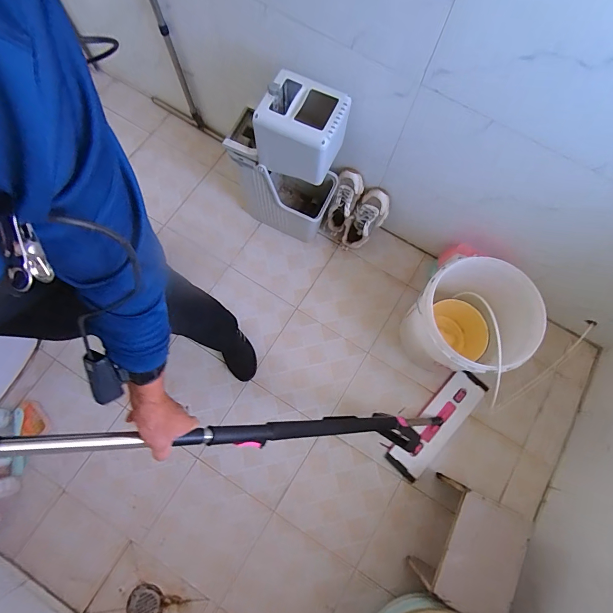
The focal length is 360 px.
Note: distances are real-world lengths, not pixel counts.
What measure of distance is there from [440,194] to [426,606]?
1.118 m

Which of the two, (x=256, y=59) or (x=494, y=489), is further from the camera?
(x=494, y=489)

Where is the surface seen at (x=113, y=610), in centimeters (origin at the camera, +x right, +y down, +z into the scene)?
(-57.8, 91.3, 107.9)

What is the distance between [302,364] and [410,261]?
572mm

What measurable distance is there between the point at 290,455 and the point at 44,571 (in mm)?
803

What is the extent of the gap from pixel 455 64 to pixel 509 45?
0.344 ft

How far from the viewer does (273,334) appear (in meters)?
1.275

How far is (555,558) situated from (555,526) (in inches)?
3.65

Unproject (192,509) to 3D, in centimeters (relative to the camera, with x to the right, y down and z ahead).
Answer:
(-37.3, 66.4, 117.2)

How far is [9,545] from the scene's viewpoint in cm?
108.4

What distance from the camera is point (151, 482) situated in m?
1.180

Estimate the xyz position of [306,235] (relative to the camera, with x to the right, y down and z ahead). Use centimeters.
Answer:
(0.1, -26.1, 132.5)

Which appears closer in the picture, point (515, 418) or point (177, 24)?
point (177, 24)

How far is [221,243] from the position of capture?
4.542 feet

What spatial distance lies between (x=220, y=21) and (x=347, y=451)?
52.53 inches

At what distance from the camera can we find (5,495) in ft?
3.554

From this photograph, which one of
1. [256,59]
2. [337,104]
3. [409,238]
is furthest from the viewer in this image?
[409,238]

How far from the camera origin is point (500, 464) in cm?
118.7

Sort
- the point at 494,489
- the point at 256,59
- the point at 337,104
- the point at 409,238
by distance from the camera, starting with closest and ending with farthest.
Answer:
the point at 337,104 < the point at 256,59 < the point at 494,489 < the point at 409,238

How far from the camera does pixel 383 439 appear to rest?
1201 millimetres

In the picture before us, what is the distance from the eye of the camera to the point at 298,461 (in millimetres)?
1195

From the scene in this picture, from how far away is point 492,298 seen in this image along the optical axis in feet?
3.258

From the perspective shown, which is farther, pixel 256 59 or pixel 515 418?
pixel 515 418
